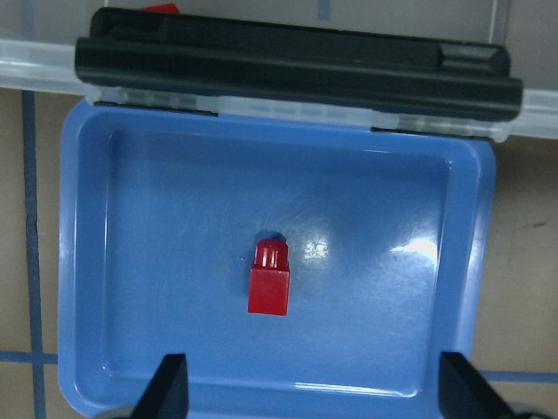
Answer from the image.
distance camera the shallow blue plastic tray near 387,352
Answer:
36.0 cm
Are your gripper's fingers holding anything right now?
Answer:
No, there is nothing between the fingers.
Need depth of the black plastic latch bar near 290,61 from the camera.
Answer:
16.5 cm
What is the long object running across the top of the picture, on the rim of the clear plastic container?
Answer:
A black plastic latch or handle
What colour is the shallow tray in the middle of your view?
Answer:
Blue
